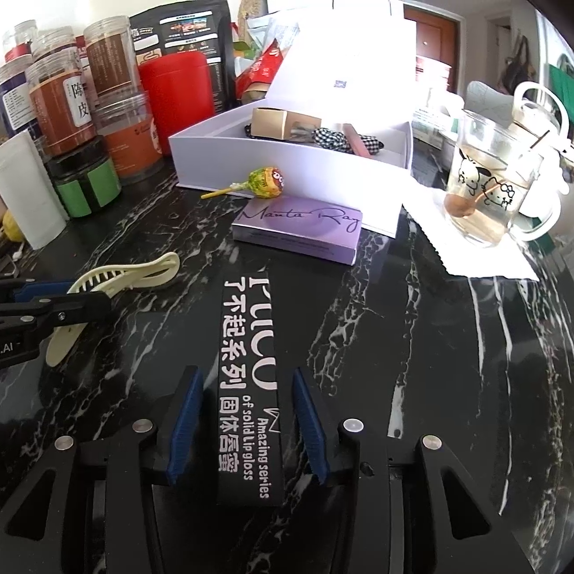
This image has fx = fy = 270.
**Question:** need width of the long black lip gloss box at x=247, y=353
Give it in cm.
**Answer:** 2.5 cm

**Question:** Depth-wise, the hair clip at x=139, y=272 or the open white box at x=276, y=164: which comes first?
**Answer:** The hair clip

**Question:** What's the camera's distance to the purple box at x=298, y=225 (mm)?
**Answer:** 179 mm

